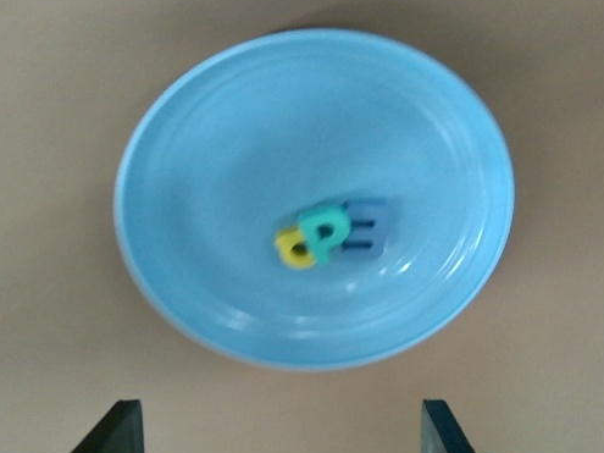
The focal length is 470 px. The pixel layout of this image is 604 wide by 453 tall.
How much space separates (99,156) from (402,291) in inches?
7.10

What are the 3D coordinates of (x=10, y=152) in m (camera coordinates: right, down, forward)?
(-0.144, -0.037, 0.236)

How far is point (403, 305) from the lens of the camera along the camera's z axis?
0.279m

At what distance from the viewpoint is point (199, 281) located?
0.267m

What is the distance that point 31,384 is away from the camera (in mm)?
324

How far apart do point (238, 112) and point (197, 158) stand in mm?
32

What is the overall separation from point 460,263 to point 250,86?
0.481ft

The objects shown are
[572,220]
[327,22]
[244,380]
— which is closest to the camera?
[327,22]

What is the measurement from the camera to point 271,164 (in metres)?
0.240

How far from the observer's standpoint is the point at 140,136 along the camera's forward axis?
0.205m

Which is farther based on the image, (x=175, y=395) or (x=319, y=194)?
(x=175, y=395)

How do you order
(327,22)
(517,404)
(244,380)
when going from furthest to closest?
(517,404) > (244,380) > (327,22)

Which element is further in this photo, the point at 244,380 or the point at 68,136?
the point at 244,380

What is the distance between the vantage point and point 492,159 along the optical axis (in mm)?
223

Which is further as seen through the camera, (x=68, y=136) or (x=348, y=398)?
(x=348, y=398)

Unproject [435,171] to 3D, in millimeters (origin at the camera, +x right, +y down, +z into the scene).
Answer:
(68, -28, 241)

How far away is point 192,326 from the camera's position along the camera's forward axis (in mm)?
268

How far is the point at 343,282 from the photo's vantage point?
278 millimetres

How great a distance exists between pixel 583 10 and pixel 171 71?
189 millimetres

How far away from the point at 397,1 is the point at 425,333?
0.177 metres

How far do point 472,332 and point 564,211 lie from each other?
9.9 cm

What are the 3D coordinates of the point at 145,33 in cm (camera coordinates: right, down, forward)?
(-6.9, -8.5, 20.9)

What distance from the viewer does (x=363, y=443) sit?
0.373 m
